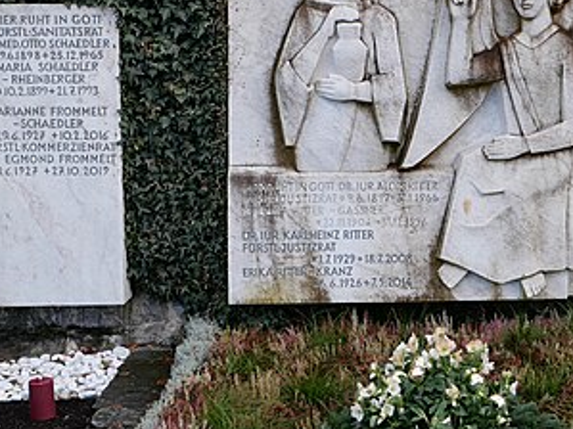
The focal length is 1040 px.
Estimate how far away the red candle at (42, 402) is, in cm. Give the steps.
Edge pixels: (41, 376), (43, 422)
Actual size ≈ 23.4 cm
Apparent size = √((43 − 41)² + (422 − 376)²) = 46 px
Depth = focal length × actual size ÷ apparent size = 1040 × 23.4 ÷ 46 = 529.0 cm
